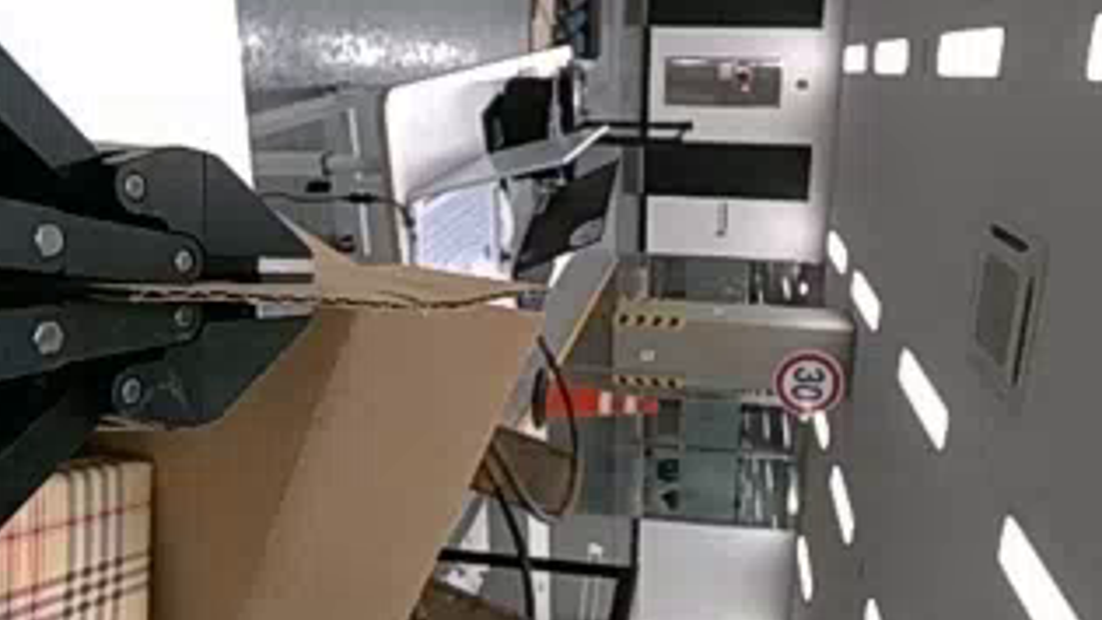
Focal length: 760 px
Would the red-rimmed round sign make it through a 1 m-wide passage? (Y/N)

Y

